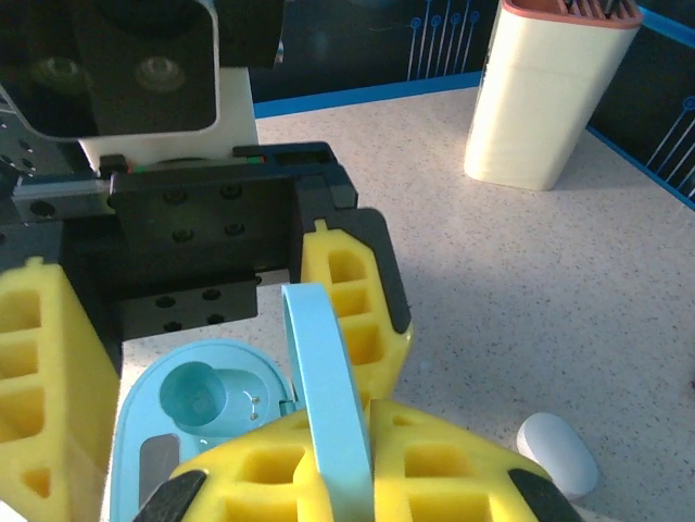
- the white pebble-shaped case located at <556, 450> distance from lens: 304 mm.
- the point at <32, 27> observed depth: 73 mm.
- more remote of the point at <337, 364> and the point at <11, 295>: The point at <11, 295>.
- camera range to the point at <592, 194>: 547 mm.
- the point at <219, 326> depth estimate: 397 mm.
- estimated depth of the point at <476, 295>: 430 mm.
